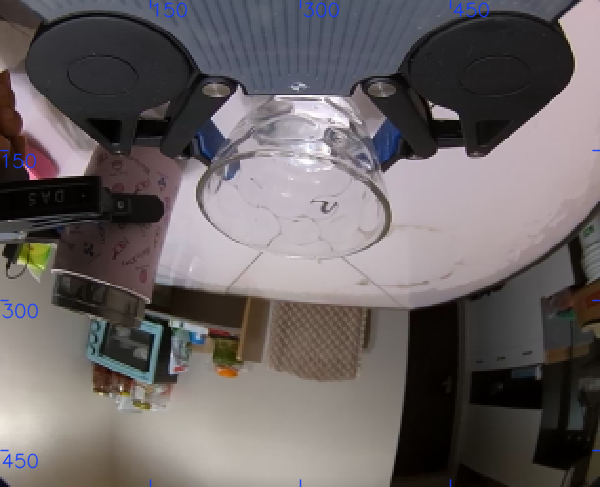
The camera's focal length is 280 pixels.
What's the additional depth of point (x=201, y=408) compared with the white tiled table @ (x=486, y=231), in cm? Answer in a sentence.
The offset in depth of point (x=201, y=408) relative to the white tiled table @ (x=486, y=231) is 89.9 cm.

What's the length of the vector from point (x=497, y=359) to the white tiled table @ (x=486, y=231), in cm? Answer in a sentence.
Taking depth into account, point (x=497, y=359) and the white tiled table @ (x=486, y=231) are 235.9 cm apart.

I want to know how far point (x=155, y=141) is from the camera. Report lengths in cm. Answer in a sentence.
The distance from the camera to point (x=155, y=141) is 8.6 cm.

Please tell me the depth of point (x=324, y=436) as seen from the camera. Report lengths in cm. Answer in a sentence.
Point (x=324, y=436) has a depth from the camera of 109.1 cm.

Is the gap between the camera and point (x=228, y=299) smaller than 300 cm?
yes

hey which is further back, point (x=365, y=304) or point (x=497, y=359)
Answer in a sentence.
From the camera's viewpoint, the farther of point (x=365, y=304) and point (x=497, y=359) is point (x=497, y=359).

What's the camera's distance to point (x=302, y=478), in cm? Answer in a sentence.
The camera depth at point (x=302, y=478) is 98.9 cm.

